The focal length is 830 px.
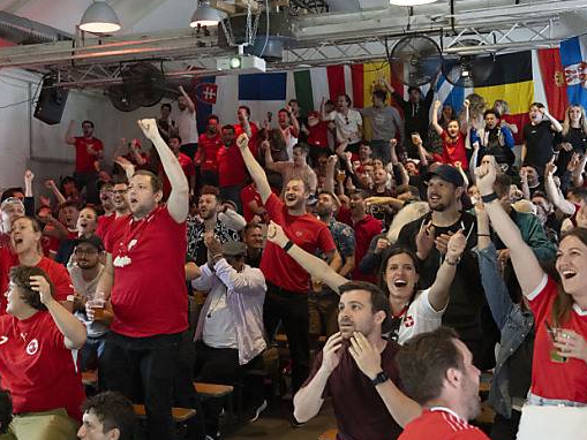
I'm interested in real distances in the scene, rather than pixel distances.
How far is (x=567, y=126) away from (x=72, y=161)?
791cm

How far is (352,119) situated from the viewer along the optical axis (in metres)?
12.0

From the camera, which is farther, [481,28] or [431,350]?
[481,28]

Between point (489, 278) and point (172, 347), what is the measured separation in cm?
170

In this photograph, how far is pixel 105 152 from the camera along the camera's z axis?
48.4 feet

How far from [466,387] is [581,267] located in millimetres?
854

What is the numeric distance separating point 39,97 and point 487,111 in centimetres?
623

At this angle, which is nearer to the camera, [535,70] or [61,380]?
[61,380]

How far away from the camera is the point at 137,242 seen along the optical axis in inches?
173

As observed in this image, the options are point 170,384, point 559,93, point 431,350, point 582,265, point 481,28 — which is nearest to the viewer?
point 431,350

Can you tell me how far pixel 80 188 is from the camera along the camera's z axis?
12.0 m

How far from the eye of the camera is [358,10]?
971 cm

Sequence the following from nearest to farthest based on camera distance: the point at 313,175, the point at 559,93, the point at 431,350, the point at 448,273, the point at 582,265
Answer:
the point at 431,350, the point at 582,265, the point at 448,273, the point at 313,175, the point at 559,93

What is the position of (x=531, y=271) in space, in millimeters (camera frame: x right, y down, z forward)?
(843, 183, 3105)

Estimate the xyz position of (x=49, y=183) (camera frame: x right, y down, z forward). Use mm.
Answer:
(-2726, -406, 9054)

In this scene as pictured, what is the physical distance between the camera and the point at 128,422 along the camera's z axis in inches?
123

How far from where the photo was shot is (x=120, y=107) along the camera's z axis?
11354 mm

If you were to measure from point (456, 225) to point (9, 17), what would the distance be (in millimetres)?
8343

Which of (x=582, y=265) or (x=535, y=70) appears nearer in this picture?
(x=582, y=265)

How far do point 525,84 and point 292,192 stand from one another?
7.18 metres

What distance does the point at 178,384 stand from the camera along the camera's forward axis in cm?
494

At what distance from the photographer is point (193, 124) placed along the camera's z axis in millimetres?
13023

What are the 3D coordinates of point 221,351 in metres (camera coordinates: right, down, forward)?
(-0.50, 0.92, 5.78)
